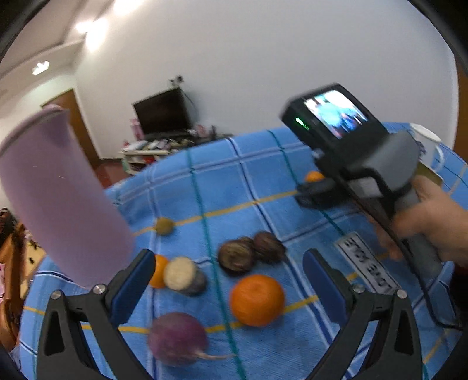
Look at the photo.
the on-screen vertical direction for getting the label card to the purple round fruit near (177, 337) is down
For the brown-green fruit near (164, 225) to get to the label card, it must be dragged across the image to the right.
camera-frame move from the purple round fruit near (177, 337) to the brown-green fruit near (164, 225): 5.3 centimeters left, 6.1 centimeters up and 14.0 centimeters forward
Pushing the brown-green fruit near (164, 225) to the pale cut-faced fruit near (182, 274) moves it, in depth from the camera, closer
